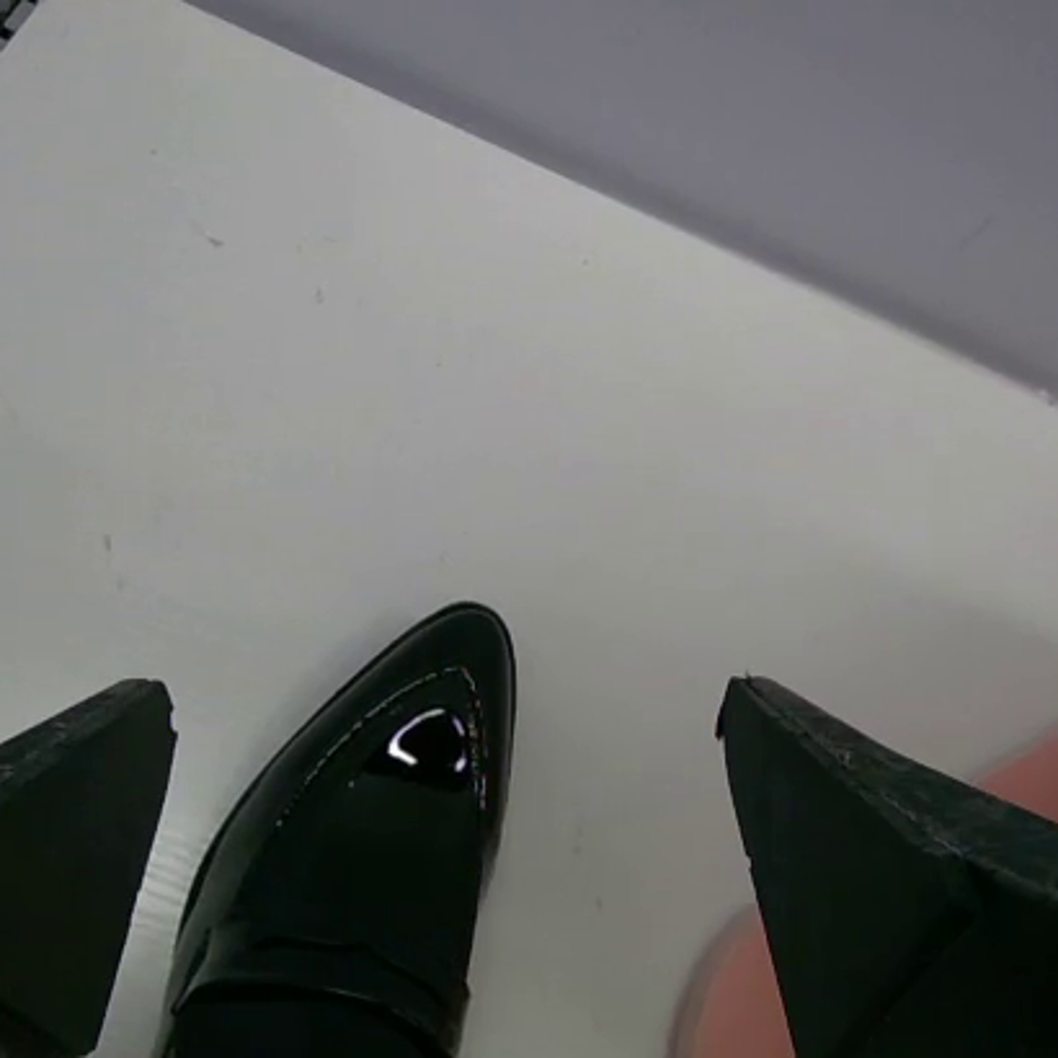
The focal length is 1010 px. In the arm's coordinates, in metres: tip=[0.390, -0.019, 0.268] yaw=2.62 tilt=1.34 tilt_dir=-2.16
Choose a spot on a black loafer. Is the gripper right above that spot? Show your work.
Black loafer: pixel (331, 909)
Where the gripper would land: (300, 884)
Gap right in the image ≈ 0.009 m
Gap up in the image ≈ -0.008 m
Image right, in the arm's axes = (cos(yaw), sin(yaw)) = (cos(2.62), sin(2.62)) = (-0.867, 0.498)
Image up, in the arm's axes = (-sin(yaw), cos(yaw)) = (-0.498, -0.867)
Move = gap right × image right + gap up × image up = 0.009 × (-0.867, 0.498) + (-0.008) × (-0.498, -0.867) = (-0.004, 0.011) m
Target = tip + move = (0.390, -0.019) + (-0.004, 0.011) = (0.386, -0.008) m
Length of the move = √((-0.004)² + 0.011²) = 0.012 m
Lined up (within 0.02 m)? 0.012 < 0.02, so yes
